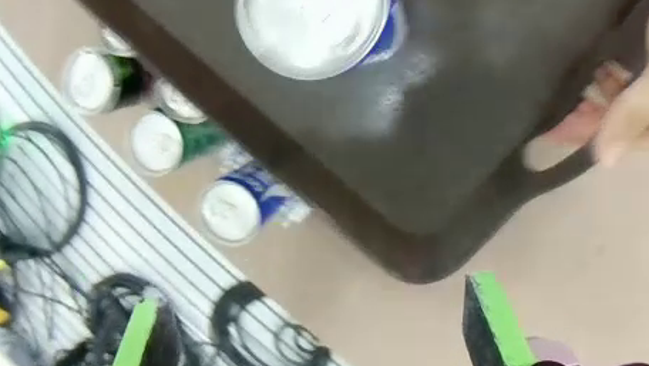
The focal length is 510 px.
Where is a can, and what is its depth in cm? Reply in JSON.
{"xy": [242, 201], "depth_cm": 37.6}
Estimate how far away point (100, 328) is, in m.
0.736
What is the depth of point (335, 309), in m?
0.538
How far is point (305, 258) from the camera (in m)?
0.531
